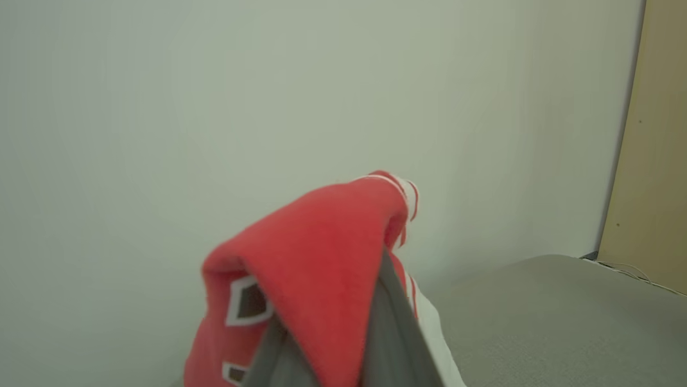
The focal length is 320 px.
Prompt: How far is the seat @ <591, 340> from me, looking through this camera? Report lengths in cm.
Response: around 50.6 cm

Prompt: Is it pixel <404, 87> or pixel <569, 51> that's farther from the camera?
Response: pixel <569, 51>

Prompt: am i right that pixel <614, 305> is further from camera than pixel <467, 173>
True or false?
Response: false

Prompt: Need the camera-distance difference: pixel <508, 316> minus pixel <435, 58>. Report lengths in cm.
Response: around -21.3 cm

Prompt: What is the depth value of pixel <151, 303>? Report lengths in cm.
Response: around 64.4 cm

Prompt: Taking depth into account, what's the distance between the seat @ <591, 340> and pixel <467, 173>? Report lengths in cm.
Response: around 51.6 cm

